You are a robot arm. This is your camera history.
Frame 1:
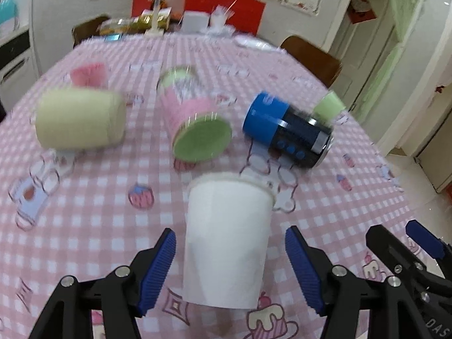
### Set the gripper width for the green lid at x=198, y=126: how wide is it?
6.5 cm

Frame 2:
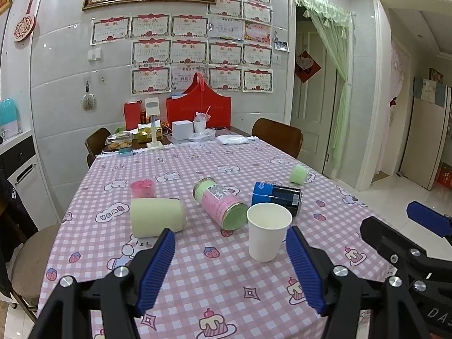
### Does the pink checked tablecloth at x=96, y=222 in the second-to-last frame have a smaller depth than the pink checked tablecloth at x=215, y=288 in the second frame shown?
yep

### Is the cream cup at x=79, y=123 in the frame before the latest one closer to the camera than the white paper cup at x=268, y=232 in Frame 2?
yep

